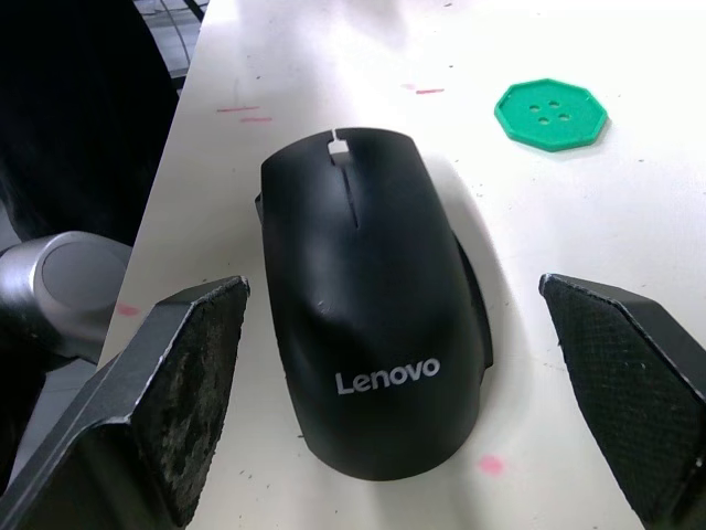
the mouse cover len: 112 millimetres
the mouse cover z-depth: 117 millimetres
